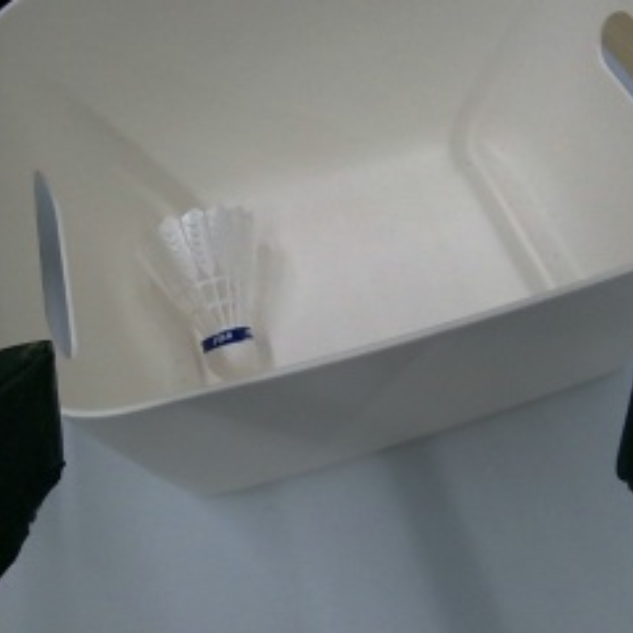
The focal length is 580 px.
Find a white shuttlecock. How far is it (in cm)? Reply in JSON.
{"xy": [199, 251], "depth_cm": 29.7}
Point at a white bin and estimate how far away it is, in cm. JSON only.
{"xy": [502, 228], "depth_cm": 31.7}
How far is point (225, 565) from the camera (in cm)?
25.8
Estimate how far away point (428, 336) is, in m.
0.140
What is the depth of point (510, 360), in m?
0.184
